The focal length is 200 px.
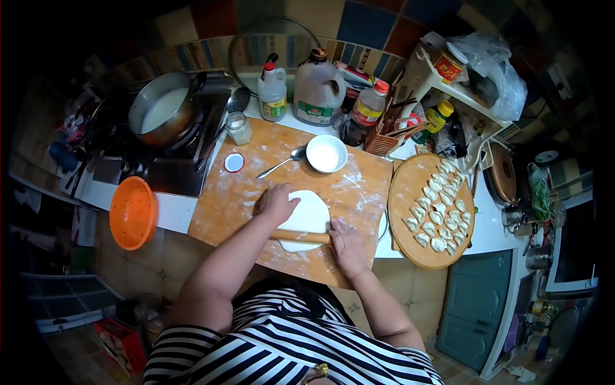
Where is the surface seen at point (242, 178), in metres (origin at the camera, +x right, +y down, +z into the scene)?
(-0.195, -0.047, 0.570)

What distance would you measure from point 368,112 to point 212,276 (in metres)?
0.493

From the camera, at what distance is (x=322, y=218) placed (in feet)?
1.808

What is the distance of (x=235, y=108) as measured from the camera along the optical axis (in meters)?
0.636

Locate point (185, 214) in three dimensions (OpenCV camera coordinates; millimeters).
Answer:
(-387, 66, 539)

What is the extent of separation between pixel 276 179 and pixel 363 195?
0.265 m

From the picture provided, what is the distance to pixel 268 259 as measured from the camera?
50.7cm

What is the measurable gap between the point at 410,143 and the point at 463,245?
17.42 inches

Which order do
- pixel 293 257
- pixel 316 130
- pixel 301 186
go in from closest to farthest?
pixel 293 257 → pixel 301 186 → pixel 316 130

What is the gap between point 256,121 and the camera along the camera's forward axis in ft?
2.032

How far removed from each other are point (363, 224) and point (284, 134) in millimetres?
373

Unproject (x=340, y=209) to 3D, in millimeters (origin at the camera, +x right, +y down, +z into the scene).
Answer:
(96, 46, 572)

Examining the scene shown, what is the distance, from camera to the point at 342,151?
22.28 inches

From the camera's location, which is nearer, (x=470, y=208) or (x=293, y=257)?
(x=293, y=257)

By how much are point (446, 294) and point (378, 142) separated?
164.2cm

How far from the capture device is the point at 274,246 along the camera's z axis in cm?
53.3

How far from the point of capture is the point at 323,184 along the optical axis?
58.6cm

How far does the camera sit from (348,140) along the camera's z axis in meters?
0.613

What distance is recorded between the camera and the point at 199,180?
557 millimetres

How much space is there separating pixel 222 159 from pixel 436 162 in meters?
0.755

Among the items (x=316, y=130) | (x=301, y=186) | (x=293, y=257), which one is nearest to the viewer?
(x=293, y=257)

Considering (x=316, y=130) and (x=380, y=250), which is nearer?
(x=380, y=250)
